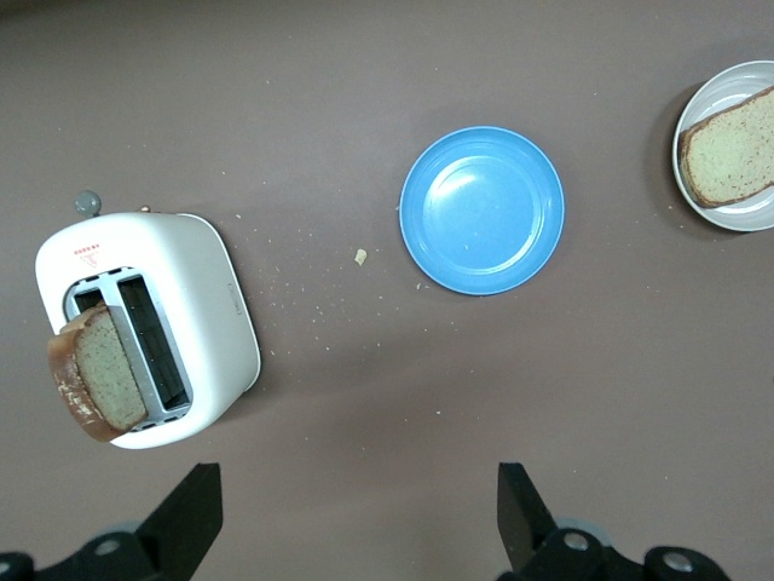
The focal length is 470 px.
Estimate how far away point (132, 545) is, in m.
0.104
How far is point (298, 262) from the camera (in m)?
0.584
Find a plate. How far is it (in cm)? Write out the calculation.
Position in the image: (481, 199)
Edge pixels: (423, 269), (541, 151)
Apparent size = √((541 - 423)² + (269 - 151)²) = 167 px
True size ≈ 19.8 cm
Depth = focal length · true size / apparent size = 470 · 19.8 / 167 = 55.7 cm
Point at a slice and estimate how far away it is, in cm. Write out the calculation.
Position in the image: (98, 387)
Edge pixels: (72, 321), (116, 436)
Apparent size = √((116 - 72)² + (436 - 321)²) = 123 px
True size ≈ 10.2 cm
Depth = focal length · true size / apparent size = 470 · 10.2 / 123 = 39.0 cm
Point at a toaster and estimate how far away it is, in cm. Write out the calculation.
Position in the image: (160, 269)
Edge pixels: (111, 214), (193, 433)
Apparent size = √((193 - 111)² + (433 - 214)²) = 234 px
True size ≈ 21.4 cm
Depth = focal length · true size / apparent size = 470 · 21.4 / 234 = 43.0 cm
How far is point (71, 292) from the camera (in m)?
0.422
